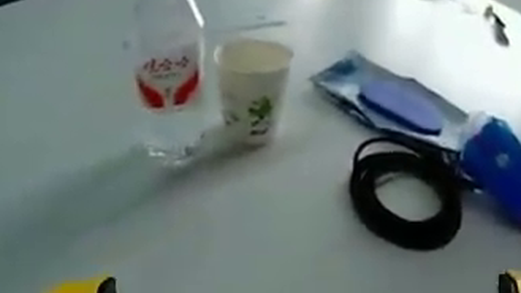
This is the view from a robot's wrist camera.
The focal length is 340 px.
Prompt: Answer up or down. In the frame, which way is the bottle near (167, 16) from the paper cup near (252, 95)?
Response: Up

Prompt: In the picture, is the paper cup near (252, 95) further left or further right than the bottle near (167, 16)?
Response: Right

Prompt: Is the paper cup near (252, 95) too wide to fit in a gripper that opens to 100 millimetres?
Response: No

